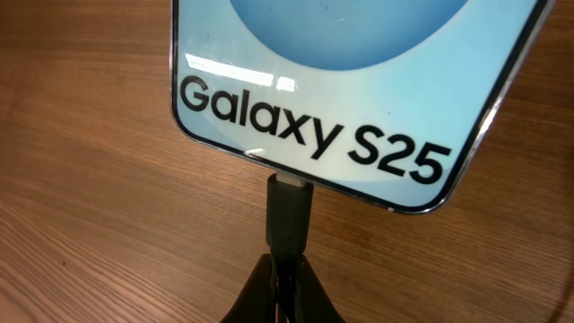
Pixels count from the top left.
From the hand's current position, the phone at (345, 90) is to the right.
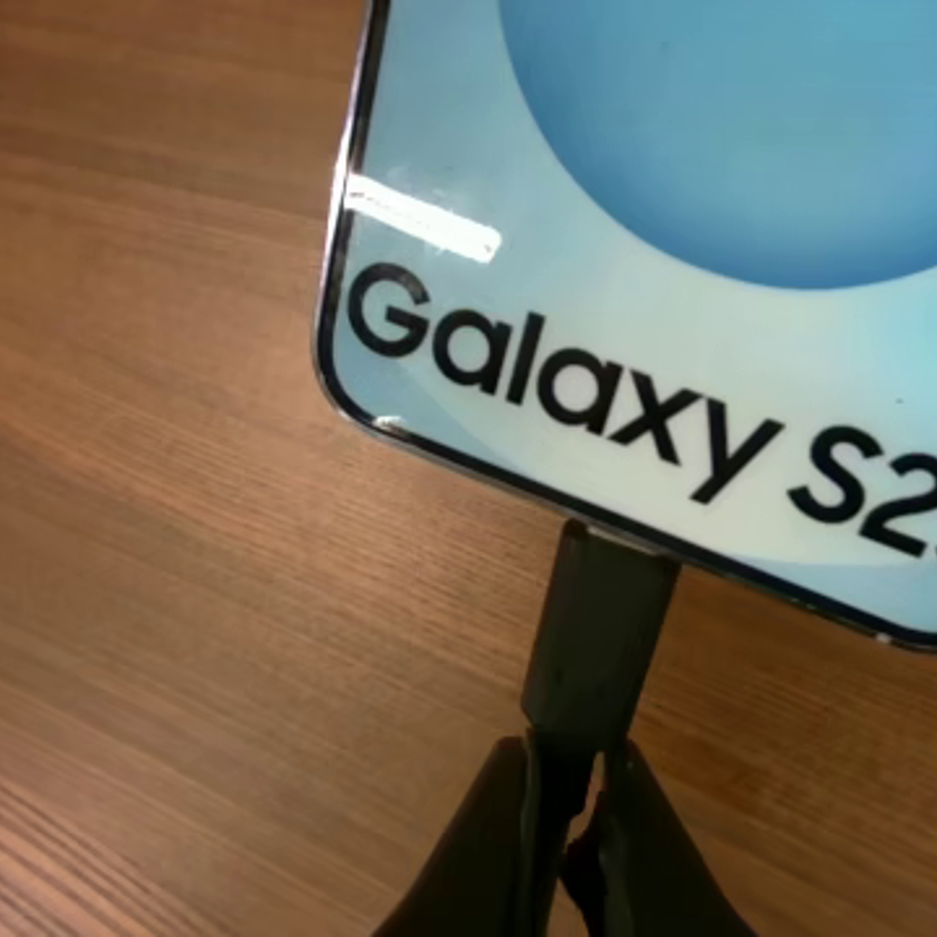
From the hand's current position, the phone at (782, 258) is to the right.
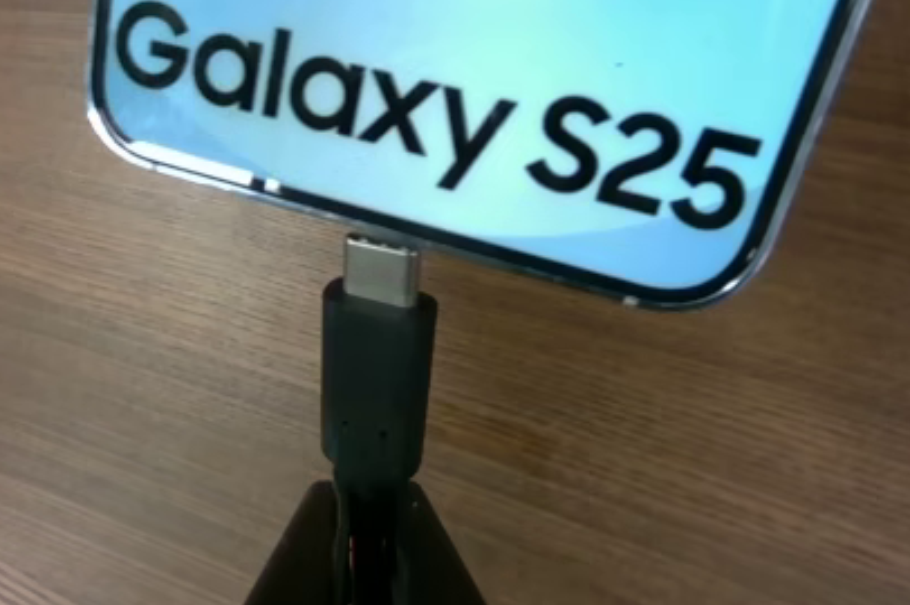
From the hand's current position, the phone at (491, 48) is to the right.
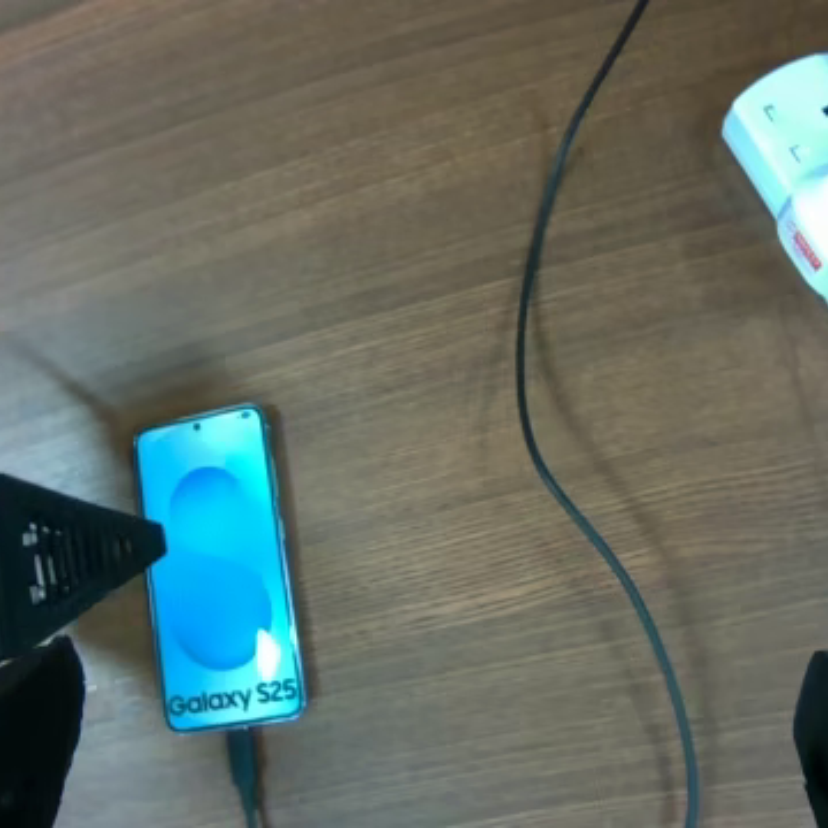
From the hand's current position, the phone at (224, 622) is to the left.
